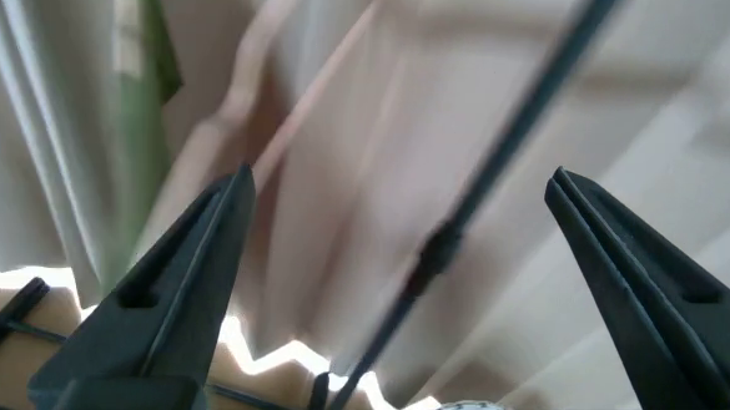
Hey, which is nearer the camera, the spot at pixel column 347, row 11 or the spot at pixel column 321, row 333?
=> spot at pixel column 347, row 11
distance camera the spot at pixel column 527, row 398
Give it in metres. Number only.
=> 0.885
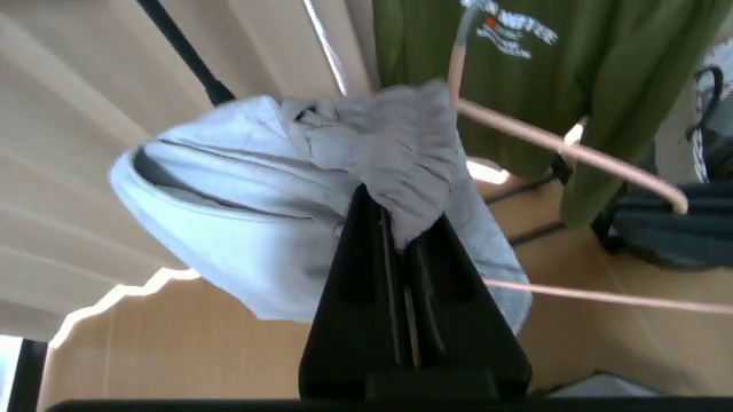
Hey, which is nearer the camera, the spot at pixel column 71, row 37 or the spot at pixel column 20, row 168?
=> spot at pixel column 71, row 37
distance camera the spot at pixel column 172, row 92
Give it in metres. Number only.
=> 0.752
